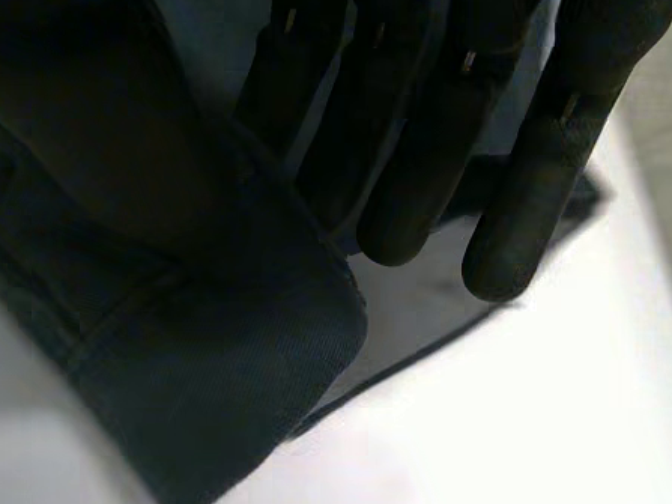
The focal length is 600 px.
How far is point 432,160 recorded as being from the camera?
13.7 centimetres

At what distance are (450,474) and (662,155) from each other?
526mm

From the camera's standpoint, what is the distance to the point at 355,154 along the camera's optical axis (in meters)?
0.142

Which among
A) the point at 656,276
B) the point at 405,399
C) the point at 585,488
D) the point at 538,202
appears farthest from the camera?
the point at 656,276

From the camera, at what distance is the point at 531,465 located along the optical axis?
0.865 ft

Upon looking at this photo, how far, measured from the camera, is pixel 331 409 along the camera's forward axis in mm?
191

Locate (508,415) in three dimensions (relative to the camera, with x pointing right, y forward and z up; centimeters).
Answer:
(7.7, 26.3, -7.3)

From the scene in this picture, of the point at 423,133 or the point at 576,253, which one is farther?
the point at 576,253

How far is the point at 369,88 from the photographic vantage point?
0.447 ft

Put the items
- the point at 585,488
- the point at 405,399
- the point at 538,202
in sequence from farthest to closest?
1. the point at 585,488
2. the point at 405,399
3. the point at 538,202

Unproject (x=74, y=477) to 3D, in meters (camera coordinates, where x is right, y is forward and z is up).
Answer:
(-0.064, 0.139, -0.055)

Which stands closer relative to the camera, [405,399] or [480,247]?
[480,247]

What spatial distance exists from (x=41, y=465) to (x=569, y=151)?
0.137 meters

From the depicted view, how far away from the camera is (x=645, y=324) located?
0.472m

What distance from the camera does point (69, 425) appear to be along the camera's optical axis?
141 millimetres

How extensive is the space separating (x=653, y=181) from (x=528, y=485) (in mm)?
470

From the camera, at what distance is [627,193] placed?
1.900 feet

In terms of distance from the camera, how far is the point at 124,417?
0.142m

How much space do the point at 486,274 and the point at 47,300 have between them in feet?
0.335

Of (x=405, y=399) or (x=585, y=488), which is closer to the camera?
(x=405, y=399)

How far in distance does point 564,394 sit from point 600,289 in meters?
0.133

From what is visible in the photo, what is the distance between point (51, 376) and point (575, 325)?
30.4 centimetres

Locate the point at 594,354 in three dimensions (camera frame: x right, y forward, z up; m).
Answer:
(0.159, 0.367, -0.063)
